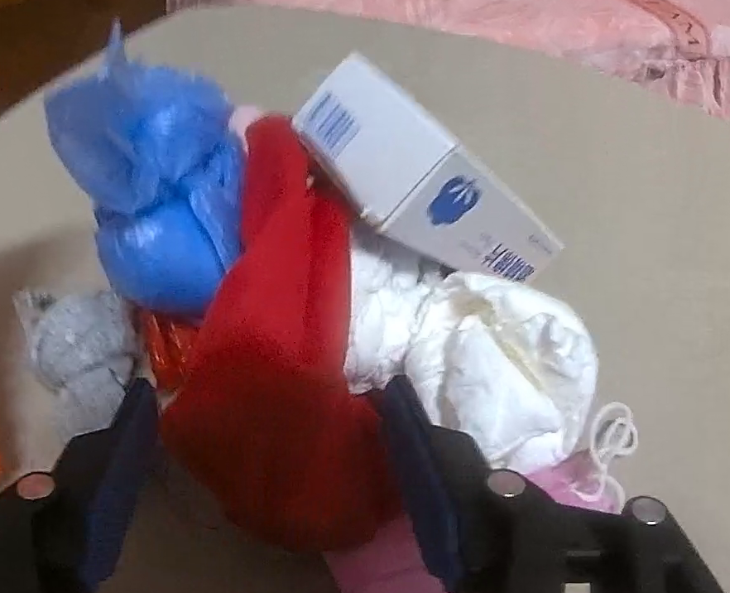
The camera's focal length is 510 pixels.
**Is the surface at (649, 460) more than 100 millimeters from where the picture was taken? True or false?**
true

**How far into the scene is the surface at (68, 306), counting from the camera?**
146 millimeters

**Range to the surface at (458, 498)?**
80 millimeters

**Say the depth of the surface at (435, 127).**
125 millimeters

